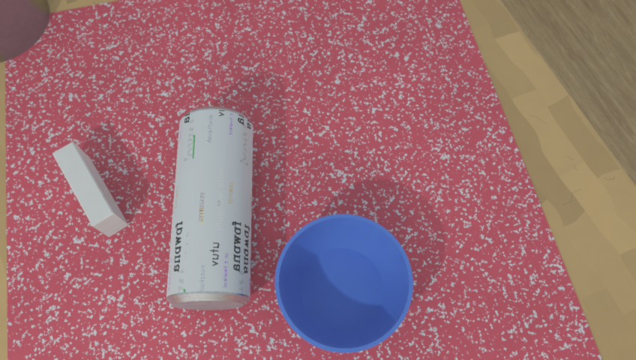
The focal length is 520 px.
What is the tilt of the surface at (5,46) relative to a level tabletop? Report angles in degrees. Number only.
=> 87
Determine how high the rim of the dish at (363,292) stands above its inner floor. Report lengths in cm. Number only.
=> 4
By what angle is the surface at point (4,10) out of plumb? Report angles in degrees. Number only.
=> 2
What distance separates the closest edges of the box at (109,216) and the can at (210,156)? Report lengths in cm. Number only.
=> 4
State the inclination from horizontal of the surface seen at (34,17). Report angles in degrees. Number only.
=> 87
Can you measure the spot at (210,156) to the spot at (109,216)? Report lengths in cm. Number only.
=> 8
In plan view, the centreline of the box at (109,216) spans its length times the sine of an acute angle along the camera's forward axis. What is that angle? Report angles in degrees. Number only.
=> 55
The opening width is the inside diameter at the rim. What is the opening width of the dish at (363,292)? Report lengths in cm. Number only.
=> 8
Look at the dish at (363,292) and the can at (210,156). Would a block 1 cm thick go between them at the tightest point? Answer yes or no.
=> Yes.
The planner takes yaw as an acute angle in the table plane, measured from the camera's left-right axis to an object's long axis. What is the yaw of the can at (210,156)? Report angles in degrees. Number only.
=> 88
